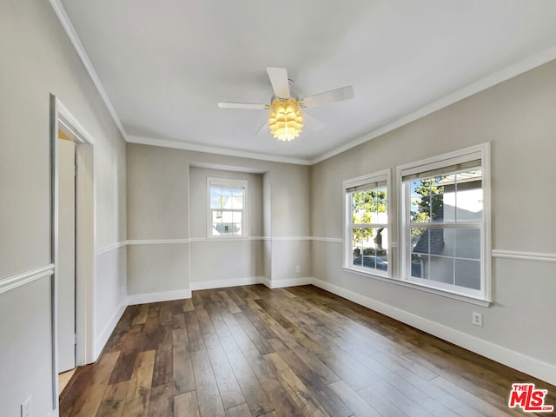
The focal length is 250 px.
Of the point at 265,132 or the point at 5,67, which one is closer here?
the point at 5,67

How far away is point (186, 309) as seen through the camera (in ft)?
11.6

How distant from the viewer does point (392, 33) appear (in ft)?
5.62

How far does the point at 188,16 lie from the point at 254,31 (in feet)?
1.41

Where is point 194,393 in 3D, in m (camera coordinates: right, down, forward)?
(-0.61, 1.34, 1.81)

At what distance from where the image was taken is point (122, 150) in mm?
3475

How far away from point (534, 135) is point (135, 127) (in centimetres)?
428

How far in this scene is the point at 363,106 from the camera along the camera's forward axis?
278 centimetres

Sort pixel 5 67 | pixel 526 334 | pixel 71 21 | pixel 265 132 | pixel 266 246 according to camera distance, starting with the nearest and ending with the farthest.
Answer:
pixel 5 67 → pixel 71 21 → pixel 526 334 → pixel 265 132 → pixel 266 246

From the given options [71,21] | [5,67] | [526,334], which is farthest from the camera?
[526,334]

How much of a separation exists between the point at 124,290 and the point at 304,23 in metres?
3.90

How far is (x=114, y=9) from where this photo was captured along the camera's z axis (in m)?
1.52

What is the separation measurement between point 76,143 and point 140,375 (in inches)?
79.9

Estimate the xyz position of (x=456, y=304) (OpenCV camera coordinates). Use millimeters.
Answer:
(1783, 959, 2482)

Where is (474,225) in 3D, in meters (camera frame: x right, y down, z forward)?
(1.93, 0.17, 2.43)

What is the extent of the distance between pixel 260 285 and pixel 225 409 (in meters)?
3.29

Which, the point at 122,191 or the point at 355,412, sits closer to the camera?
the point at 355,412

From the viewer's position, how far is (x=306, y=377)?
1.98 metres

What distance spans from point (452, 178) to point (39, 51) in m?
3.42

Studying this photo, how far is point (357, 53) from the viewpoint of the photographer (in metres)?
1.91

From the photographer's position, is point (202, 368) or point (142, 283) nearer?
point (202, 368)

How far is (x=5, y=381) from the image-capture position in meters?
1.05

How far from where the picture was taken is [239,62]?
2.02 metres
